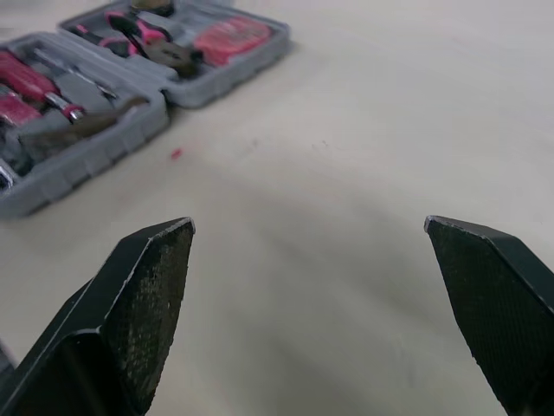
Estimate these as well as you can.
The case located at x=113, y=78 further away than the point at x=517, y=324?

yes

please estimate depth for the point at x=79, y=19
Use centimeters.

approximately 31.6 centimeters

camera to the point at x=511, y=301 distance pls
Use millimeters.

approximately 65 millimeters

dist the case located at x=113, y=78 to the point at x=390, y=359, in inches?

approximately 10.0 inches

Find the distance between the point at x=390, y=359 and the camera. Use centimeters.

approximately 11.0 centimeters

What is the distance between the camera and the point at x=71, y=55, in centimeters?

approximately 27.6 centimeters

